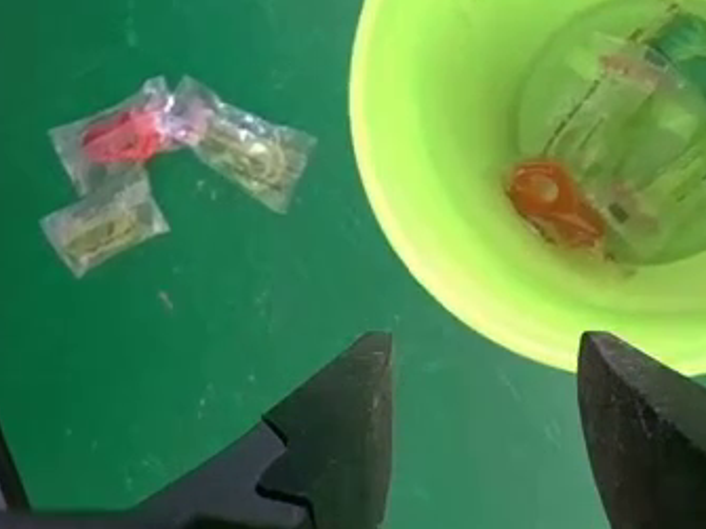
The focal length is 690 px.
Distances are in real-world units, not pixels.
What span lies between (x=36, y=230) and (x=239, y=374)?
147mm

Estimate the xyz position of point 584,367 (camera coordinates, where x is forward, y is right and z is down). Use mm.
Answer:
(98, 34, 15)

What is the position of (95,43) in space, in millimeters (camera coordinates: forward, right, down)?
(374, -133, -116)

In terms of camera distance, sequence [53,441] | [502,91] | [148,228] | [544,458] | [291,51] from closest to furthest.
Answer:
[502,91], [544,458], [291,51], [148,228], [53,441]

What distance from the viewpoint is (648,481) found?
77 mm

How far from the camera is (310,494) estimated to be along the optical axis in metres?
0.062

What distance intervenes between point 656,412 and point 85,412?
37.6cm

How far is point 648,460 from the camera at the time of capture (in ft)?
0.252

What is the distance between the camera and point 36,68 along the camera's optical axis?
1.287 feet

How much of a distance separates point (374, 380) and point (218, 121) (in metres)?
0.278

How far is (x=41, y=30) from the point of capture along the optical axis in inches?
15.33

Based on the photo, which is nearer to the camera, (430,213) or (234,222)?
(430,213)

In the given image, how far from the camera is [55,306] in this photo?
0.400m

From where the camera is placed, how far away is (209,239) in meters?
0.353

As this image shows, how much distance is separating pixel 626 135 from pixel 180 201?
0.720 feet

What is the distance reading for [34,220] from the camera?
0.402 meters

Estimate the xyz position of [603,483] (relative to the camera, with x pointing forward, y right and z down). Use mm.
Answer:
(92, 35, 30)

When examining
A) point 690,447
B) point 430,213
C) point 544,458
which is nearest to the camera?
point 690,447

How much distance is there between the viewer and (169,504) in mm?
62

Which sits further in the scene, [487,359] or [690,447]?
[487,359]
